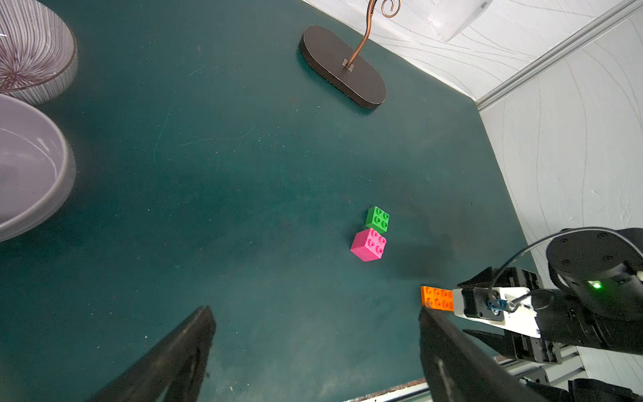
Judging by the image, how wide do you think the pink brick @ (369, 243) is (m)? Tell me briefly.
The pink brick @ (369, 243) is roughly 0.044m across.
